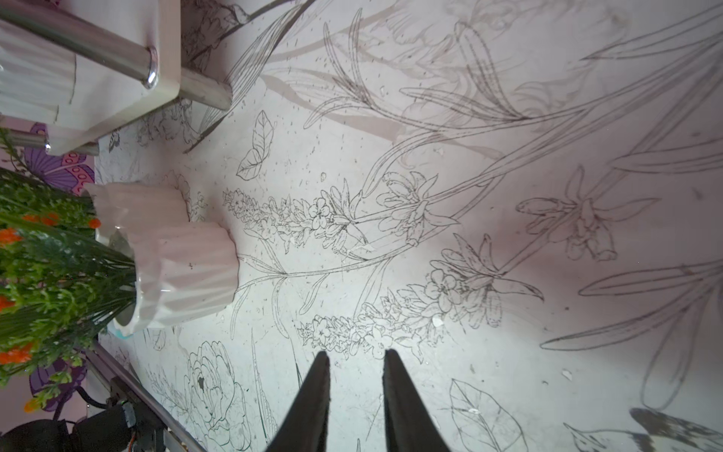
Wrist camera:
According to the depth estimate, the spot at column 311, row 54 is 7.8in from the camera.
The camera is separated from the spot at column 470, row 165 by 5.4in.
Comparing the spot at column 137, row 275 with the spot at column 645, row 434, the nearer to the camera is the spot at column 645, row 434.
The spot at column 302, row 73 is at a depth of 8.0in.
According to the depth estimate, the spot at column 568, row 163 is 4.5in from the camera.
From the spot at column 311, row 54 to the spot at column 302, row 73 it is 0.6in.
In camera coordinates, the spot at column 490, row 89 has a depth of 5.2in.
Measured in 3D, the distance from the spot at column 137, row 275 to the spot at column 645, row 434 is 11.9in.
